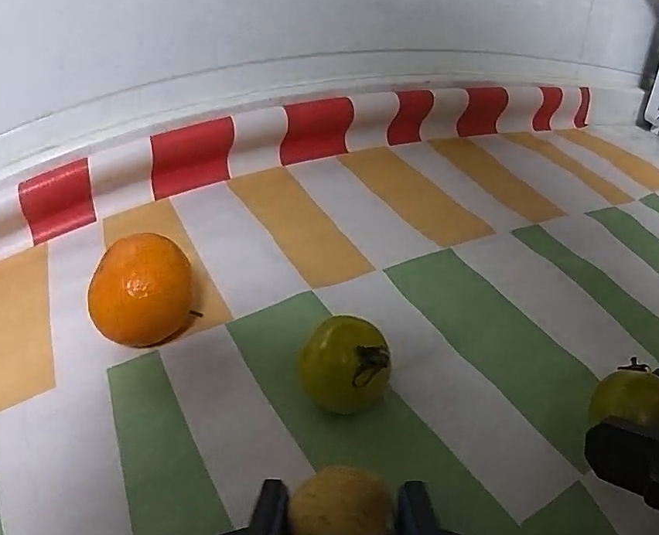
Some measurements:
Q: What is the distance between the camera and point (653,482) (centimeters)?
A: From where the picture was taken, point (653,482) is about 8.2 centimeters away.
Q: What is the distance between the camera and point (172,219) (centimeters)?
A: From where the picture was taken, point (172,219) is about 23.2 centimeters away.
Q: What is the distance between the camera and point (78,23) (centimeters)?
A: From where the picture was taken, point (78,23) is about 19.4 centimeters away.
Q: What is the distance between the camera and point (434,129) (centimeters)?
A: From where the picture was taken, point (434,129) is about 31.5 centimeters away.
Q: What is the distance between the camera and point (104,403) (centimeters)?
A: From where the picture was taken, point (104,403) is about 14.4 centimeters away.
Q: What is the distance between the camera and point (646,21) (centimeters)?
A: From where the picture was taken, point (646,21) is about 38.7 centimeters away.
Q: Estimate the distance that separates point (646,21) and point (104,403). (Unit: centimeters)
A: The vector from point (646,21) to point (104,403) has a length of 58.5 centimeters.
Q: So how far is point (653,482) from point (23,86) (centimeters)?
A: The distance of point (653,482) from point (23,86) is about 29.4 centimeters.
